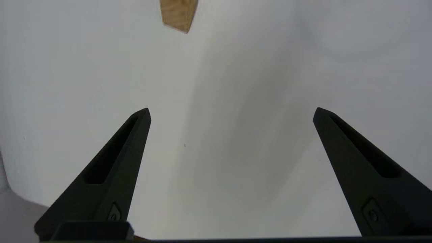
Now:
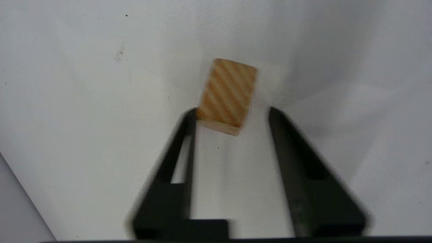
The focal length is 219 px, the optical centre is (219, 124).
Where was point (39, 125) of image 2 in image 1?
[28, 10]
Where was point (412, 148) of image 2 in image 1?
[303, 57]
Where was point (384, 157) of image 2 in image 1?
[288, 63]
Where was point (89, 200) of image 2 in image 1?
[55, 100]
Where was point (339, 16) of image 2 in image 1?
out of view
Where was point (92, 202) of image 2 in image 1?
[59, 102]
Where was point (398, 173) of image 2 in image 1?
[296, 77]
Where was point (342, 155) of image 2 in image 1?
[264, 59]
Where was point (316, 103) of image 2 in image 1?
[250, 15]
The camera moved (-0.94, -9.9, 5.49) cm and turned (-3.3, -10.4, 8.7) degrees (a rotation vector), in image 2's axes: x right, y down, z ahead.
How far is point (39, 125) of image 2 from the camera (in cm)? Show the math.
In image 1: (28, 10)
Lens distortion: small
Corrected for the turn = (28, 10) rotated by (3.3, 10.4, -8.7) degrees = (72, 34)
Parallax in y = 34 - 125 = -91 px
Pixels from centre = 34 - 124 = -90 px
Depth = (focal length × move down - pixels from centre × move ahead) / parallax = (219 × (-9.9) - (-90) × 5.49) / (-91) = (-2168.1 - (-494.1)) / (-91) = -1674 / (-91) = 18.4 cm
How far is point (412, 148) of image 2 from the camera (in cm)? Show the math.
In image 1: (303, 57)
Lens distortion: small
Corrected for the turn = (303, 57) rotated by (3.3, 10.4, -8.7) degrees = (341, 20)
Parallax in y = 20 - 148 = -128 px
Pixels from centre = 20 - 124 = -104 px
Depth = (focal length × move down - pixels from centre × move ahead) / parallax = (219 × (-9.9) - (-104) × 5.49) / (-128) = (-2168.1 - (-570.96)) / (-128) = -1597.14 / (-128) = 12.5 cm
